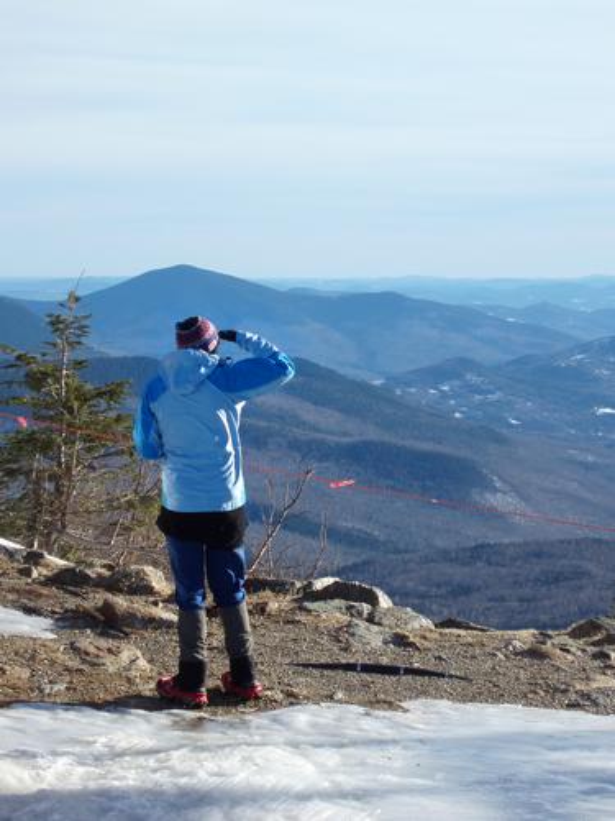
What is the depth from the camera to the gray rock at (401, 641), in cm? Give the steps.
Edge pixels: (386, 639), (420, 647)
Real size parallel to the image plane ≈ 24.4 cm
Size in the image = √((420 − 386)² + (647 − 639)²) = 35 px
Focal length ≈ 1240 px
Distance from the camera = focal length × real size ÷ size in the image = 1240 × 24.4 ÷ 35 = 864.5 cm
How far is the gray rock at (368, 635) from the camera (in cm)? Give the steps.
Edge pixels: (346, 628), (385, 639)
Real size parallel to the image plane ≈ 28.5 cm
Size in the image = √((385 − 346)² + (639 − 628)²) = 41 px
Distance from the camera = focal length × real size ÷ size in the image = 1240 × 28.5 ÷ 41 = 862.0 cm
